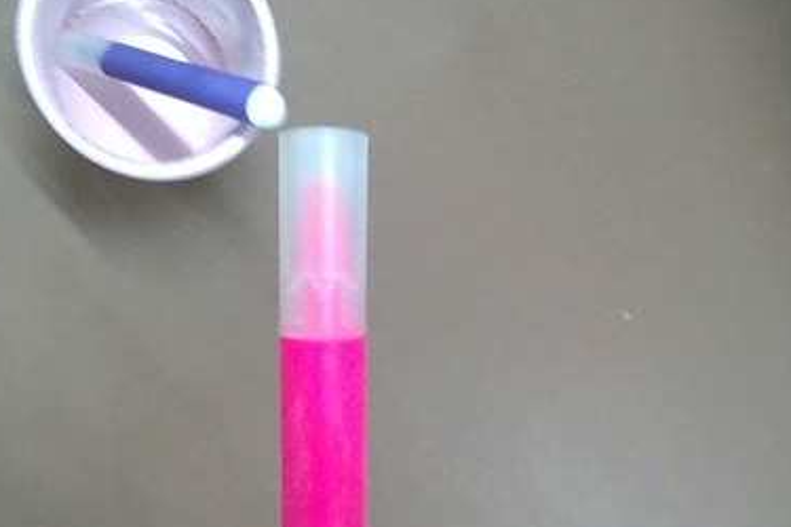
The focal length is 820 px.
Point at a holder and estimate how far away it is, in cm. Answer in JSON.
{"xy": [64, 70], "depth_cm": 36.6}
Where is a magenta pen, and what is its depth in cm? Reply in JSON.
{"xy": [325, 485], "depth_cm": 14.4}
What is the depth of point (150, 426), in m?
0.41
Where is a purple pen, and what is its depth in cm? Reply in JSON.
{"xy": [193, 79], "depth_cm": 30.7}
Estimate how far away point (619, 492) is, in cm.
51.8
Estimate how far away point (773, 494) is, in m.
0.56
